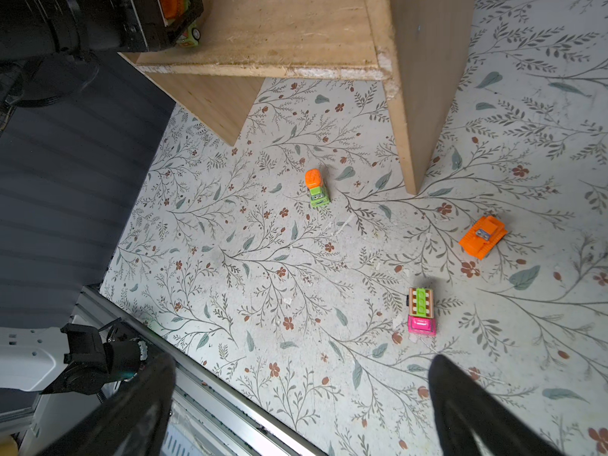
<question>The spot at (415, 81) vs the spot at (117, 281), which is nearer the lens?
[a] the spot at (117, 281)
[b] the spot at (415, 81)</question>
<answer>b</answer>
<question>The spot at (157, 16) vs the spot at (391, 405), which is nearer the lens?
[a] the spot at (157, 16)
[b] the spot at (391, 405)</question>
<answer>a</answer>
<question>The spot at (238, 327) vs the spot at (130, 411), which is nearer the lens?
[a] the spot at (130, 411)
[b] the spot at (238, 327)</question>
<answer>a</answer>
